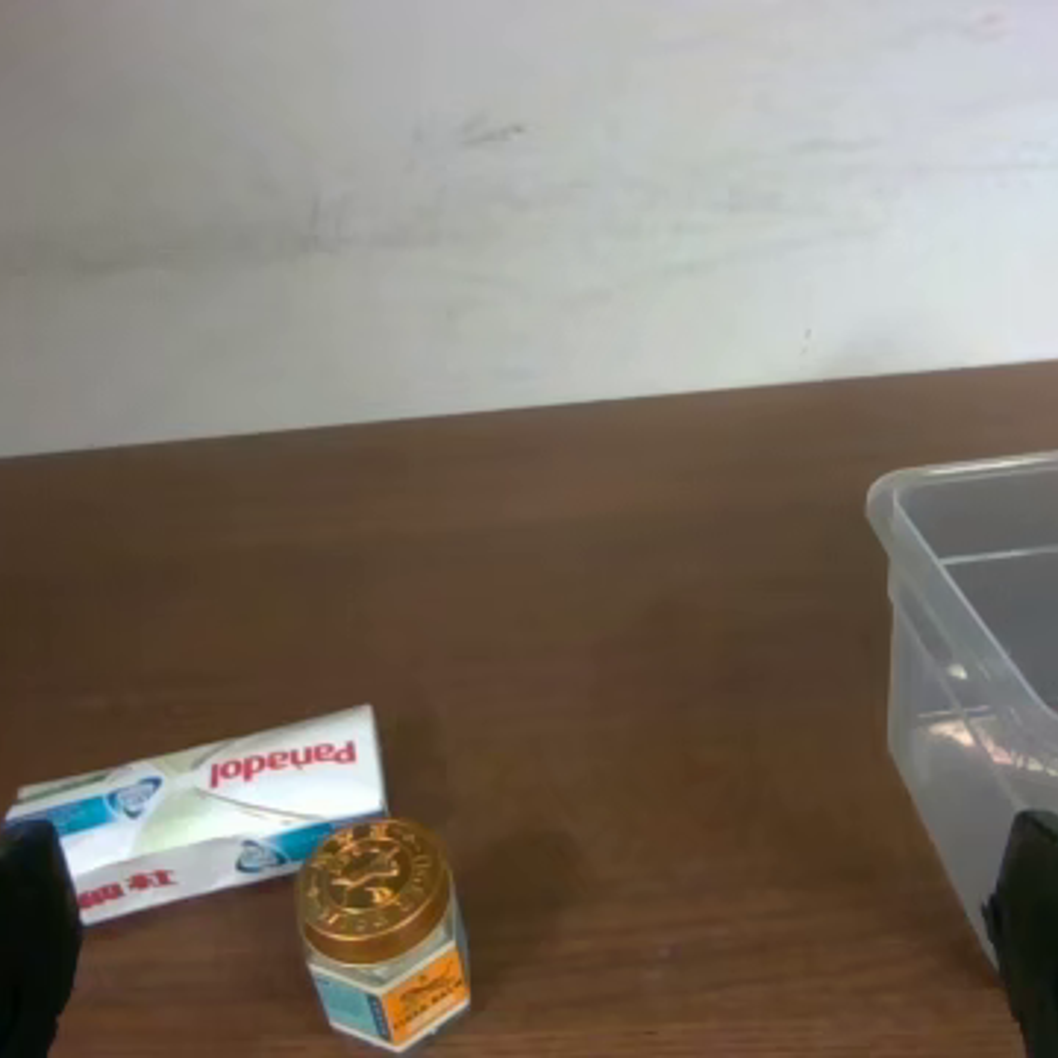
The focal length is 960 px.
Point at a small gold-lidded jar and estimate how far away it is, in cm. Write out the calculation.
Position in the image: (380, 924)
Edges: (308, 952), (460, 919)
Apparent size = √((460 − 308)² + (952 − 919)²) = 156 px
Actual size ≈ 3.9 cm
Distance = focal length × actual size / apparent size = 960 × 3.9 / 156 = 24.0 cm
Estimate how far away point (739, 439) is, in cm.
55.6
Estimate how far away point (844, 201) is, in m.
0.566
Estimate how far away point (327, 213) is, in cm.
57.3
